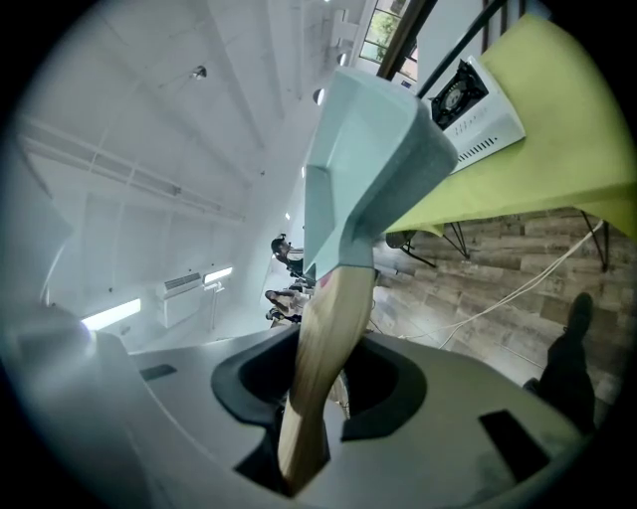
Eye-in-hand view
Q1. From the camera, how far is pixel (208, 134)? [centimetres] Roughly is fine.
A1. 229

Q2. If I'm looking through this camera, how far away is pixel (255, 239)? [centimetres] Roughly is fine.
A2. 520

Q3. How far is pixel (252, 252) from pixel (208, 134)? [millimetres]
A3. 3896

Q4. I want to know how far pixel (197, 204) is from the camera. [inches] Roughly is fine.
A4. 100

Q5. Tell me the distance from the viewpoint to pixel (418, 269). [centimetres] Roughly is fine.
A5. 135

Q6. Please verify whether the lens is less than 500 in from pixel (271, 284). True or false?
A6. true

